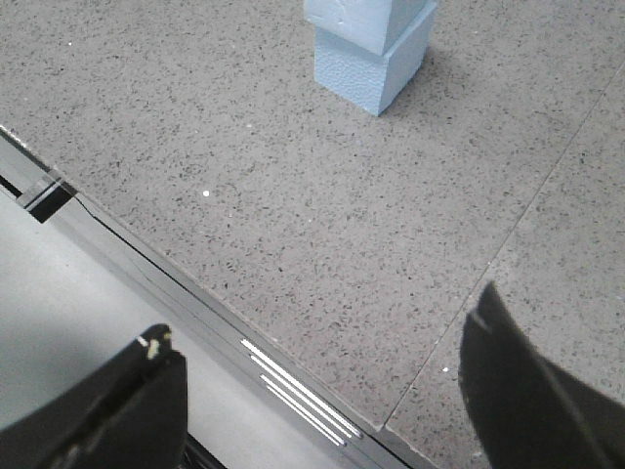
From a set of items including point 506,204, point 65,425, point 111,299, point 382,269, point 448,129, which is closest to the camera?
point 65,425

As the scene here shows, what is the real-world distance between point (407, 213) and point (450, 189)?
0.036 m

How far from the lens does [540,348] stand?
0.927 ft

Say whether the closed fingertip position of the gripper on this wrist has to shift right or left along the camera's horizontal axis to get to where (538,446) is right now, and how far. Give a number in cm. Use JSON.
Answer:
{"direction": "right", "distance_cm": 3.5}

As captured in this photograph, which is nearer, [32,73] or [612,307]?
[612,307]

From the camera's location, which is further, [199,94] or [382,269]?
[199,94]

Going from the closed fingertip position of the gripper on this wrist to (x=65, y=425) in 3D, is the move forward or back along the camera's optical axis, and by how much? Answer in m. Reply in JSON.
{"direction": "back", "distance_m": 0.043}

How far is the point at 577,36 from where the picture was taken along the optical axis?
0.396m

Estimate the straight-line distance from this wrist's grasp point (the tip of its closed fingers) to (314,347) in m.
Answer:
0.170

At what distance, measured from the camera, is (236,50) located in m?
0.387

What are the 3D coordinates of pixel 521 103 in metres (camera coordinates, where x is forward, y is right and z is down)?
(0.364, 0.160, -0.090)

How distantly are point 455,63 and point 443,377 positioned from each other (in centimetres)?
24.3

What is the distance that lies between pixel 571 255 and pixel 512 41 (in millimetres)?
188

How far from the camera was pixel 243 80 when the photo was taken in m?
0.372

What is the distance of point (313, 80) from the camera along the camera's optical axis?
1.223ft

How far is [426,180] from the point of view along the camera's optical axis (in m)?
0.333

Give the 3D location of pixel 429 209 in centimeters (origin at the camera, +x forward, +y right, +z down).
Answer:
(32.3, 8.0, -0.9)

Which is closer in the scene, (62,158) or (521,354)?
(521,354)

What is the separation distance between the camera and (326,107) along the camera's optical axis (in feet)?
1.186

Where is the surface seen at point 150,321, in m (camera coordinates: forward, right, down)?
(1.137, -0.373, 0.232)

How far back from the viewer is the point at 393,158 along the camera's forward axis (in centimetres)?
34.1

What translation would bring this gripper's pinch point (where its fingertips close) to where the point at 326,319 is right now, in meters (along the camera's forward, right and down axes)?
(0.173, 0.007, 0.026)

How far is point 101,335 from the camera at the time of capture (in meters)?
1.124

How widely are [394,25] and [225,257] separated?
0.176 metres

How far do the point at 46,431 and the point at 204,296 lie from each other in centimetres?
24.3

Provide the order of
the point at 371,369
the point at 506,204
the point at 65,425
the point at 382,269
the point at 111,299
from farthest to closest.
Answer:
the point at 111,299 > the point at 506,204 > the point at 382,269 > the point at 371,369 > the point at 65,425

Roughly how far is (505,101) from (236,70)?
20.6cm
